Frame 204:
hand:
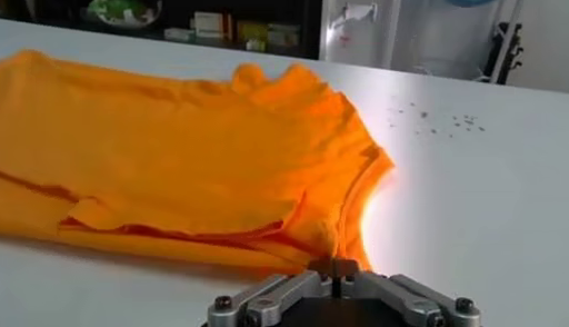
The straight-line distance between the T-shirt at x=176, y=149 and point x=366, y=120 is 220 millimetres.
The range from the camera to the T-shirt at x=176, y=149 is 355 millimetres.
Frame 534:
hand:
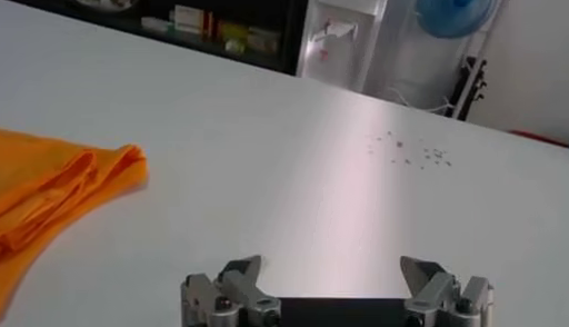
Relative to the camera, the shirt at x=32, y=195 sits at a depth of 298 millimetres.
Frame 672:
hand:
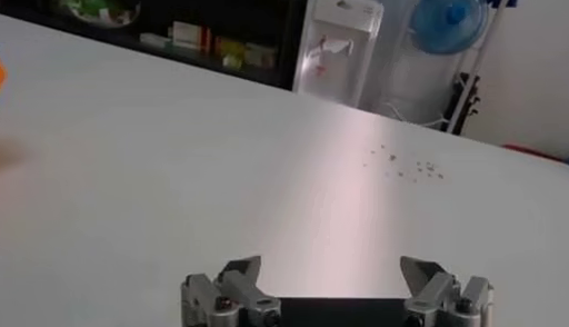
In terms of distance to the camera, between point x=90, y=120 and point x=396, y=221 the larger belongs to point x=90, y=120.
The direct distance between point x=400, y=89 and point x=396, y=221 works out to 1584 millimetres.
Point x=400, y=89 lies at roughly 1832 millimetres from the camera.
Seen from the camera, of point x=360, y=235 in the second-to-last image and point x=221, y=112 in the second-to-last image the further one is point x=221, y=112 in the second-to-last image.
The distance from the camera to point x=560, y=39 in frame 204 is 1549 millimetres.
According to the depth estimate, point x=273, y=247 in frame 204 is 262 millimetres from the camera.
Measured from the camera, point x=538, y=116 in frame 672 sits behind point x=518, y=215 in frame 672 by 1309 millimetres.
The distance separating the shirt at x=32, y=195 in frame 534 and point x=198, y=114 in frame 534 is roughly 221 millimetres.
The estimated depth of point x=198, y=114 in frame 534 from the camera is 482 millimetres.
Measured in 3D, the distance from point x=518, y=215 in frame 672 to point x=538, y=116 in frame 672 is 1660 millimetres.
